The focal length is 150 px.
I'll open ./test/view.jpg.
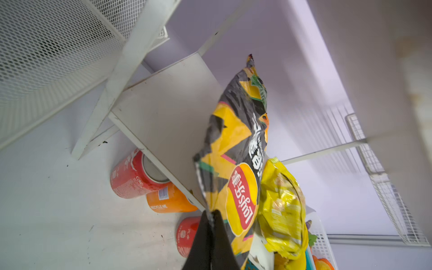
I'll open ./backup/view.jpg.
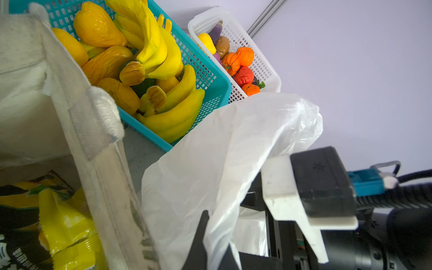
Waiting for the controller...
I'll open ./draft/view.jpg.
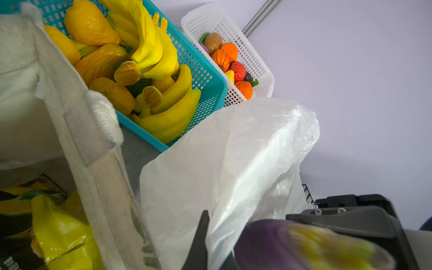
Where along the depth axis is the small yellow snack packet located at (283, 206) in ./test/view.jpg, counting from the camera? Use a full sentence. The small yellow snack packet located at (283, 206) in ./test/view.jpg is at a depth of 224 millimeters.
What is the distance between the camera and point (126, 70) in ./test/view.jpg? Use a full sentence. The distance between the lens and point (126, 70) in ./test/view.jpg is 99 millimeters.
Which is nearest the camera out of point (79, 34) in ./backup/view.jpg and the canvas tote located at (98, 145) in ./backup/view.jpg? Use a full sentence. Of point (79, 34) in ./backup/view.jpg and the canvas tote located at (98, 145) in ./backup/view.jpg, the one in front from the camera's view is the canvas tote located at (98, 145) in ./backup/view.jpg.
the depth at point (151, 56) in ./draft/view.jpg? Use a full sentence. The camera sees point (151, 56) in ./draft/view.jpg at a depth of 279 millimeters.
